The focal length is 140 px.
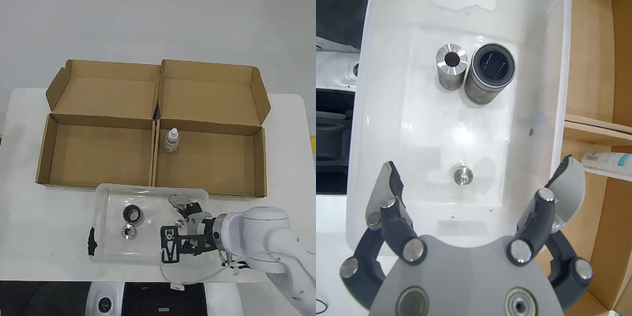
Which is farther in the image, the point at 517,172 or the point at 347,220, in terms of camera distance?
the point at 517,172

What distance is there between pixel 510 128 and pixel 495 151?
0.05 m

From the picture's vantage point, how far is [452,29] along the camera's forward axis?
20.4 centimetres

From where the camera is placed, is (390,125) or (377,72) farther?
(390,125)

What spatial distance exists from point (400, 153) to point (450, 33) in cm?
20.2

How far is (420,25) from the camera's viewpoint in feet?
0.65

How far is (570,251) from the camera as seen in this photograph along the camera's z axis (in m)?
0.08

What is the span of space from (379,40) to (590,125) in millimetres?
269

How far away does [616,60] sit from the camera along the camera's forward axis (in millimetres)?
254

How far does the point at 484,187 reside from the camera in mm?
243

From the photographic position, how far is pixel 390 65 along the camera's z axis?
174 millimetres

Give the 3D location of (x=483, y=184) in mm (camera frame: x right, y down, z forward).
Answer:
(13, 45, 242)

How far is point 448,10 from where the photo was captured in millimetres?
174

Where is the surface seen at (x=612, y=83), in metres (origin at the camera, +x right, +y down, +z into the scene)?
(0.278, -0.149, 0.260)

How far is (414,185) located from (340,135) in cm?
45.2

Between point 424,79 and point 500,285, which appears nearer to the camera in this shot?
point 500,285

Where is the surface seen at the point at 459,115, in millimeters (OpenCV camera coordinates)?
(-23, -67, 223)

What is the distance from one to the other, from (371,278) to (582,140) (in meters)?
0.32

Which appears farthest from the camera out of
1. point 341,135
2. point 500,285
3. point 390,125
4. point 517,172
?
point 341,135

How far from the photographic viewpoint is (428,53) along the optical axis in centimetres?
20.5

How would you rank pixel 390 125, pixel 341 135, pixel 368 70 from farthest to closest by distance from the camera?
1. pixel 341 135
2. pixel 390 125
3. pixel 368 70

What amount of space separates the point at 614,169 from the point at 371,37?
0.33 metres

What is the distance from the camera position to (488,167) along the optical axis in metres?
0.24
